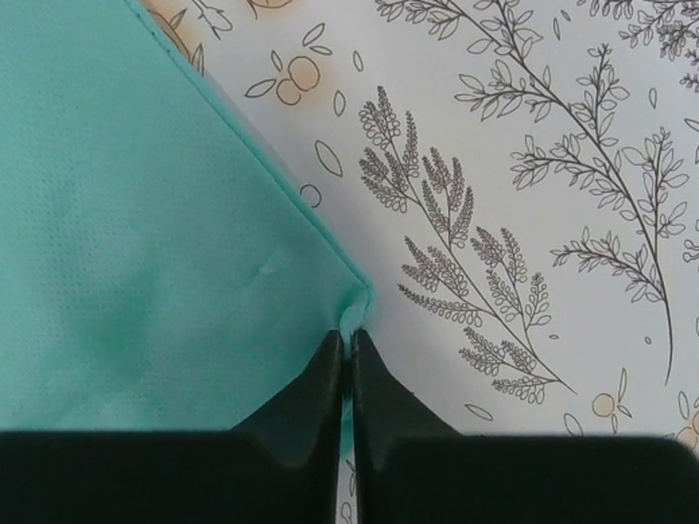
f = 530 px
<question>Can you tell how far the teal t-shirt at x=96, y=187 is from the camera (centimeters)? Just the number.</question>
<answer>14</answer>
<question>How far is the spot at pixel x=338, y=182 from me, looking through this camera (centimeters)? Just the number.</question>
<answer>15</answer>
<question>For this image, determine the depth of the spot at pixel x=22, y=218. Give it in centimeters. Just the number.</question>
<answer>13</answer>
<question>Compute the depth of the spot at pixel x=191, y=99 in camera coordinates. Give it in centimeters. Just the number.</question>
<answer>14</answer>
